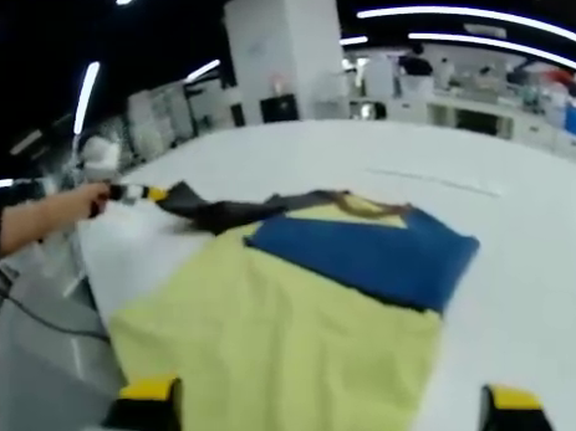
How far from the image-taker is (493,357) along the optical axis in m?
0.144

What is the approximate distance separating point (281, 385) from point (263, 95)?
3205mm

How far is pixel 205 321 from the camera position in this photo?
0.877 ft

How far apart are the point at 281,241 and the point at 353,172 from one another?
11.22 inches

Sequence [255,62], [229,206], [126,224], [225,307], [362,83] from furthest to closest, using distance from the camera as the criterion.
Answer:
1. [255,62]
2. [362,83]
3. [126,224]
4. [229,206]
5. [225,307]

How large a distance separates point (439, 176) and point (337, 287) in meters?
0.370

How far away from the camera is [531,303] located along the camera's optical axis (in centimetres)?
16.8

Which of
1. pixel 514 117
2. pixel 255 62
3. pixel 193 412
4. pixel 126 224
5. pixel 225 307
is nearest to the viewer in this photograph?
pixel 193 412

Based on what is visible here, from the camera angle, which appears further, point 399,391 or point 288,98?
point 288,98

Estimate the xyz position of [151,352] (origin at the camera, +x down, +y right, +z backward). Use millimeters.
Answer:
(148, -166, -244)

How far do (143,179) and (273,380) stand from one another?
118.1 cm

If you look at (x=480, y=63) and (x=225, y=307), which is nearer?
(x=225, y=307)

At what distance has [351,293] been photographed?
0.250 m

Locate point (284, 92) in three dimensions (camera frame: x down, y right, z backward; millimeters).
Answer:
(-1411, -83, -2757)

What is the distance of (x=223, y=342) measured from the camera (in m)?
0.238

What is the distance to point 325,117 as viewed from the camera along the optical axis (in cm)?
283.7

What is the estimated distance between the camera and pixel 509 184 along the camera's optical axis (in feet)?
1.328

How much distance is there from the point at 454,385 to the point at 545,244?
0.890 ft

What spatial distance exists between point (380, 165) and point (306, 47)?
2.750 m

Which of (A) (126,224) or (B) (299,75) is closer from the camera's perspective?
(A) (126,224)

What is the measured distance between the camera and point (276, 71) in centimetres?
269.4

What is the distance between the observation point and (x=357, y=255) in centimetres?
30.0

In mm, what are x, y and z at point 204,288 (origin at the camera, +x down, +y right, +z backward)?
(90, -109, -314)
